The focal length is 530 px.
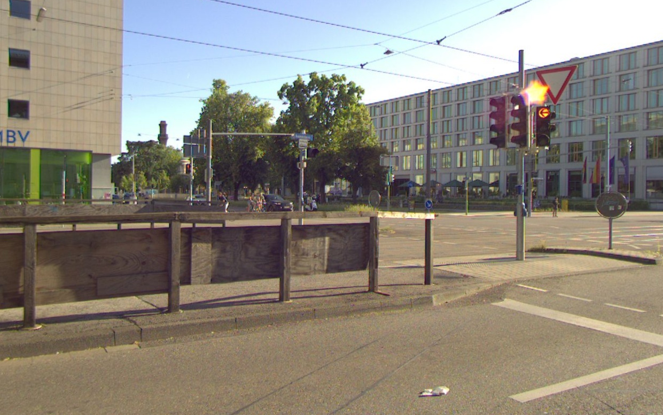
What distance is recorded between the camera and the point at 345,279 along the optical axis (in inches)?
315

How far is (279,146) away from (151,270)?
65.3 m

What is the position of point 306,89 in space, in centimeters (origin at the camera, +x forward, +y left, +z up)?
(6804, 340, 1481)

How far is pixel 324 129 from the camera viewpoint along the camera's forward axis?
66214mm

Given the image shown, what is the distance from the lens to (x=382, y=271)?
9273 mm

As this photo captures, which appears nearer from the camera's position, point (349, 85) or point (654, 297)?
point (654, 297)

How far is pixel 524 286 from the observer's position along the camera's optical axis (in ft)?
27.9

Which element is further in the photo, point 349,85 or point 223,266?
point 349,85

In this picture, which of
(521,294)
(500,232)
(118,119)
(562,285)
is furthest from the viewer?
(118,119)

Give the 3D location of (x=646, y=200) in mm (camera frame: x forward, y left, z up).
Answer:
(74346, -41504, 968)

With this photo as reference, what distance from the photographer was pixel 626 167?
81.9m

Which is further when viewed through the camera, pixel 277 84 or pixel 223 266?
pixel 277 84

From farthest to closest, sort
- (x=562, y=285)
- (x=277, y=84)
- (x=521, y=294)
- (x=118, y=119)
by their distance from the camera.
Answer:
(x=277, y=84), (x=118, y=119), (x=562, y=285), (x=521, y=294)

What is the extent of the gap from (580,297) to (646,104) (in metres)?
84.1

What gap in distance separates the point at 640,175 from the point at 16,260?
89.5m

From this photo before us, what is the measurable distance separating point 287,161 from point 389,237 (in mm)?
54717

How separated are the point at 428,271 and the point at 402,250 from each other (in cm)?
380

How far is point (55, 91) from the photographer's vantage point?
35.0 meters

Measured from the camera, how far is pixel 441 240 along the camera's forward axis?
16.1 meters

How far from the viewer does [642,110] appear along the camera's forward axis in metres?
80.4

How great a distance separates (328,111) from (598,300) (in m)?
61.3

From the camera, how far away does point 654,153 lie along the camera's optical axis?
79.0 m

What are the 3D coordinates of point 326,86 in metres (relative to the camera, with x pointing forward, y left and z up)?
(65.51, 0.78, 14.54)
